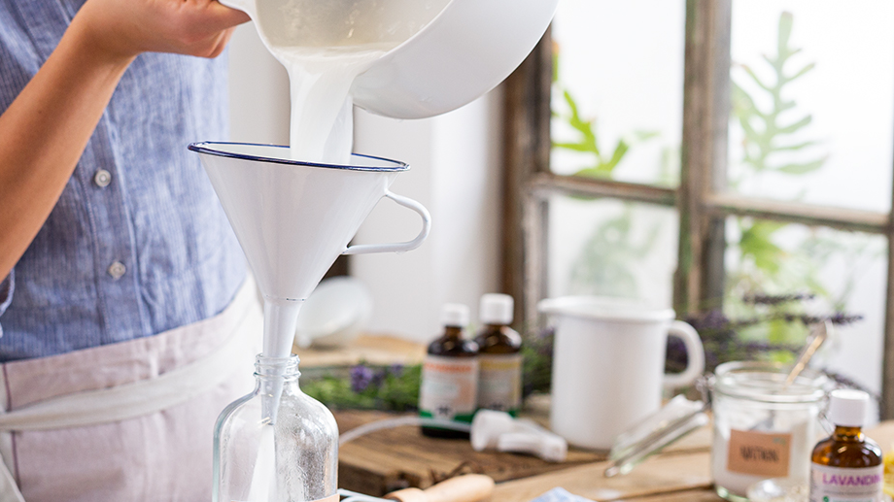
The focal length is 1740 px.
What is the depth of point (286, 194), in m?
1.131
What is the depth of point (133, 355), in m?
1.544
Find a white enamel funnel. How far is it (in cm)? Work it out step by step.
Location: (297, 219)
Edge pixels: (267, 145), (292, 344)
Size in the image = sqrt((292 - 267)^2 + (344 - 145)^2) = 201 px
True size: about 13.3 cm
Depth = focal length * true size / size in the image = 1740 * 13.3 / 201 = 115.1 cm
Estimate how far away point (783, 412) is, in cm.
160.0
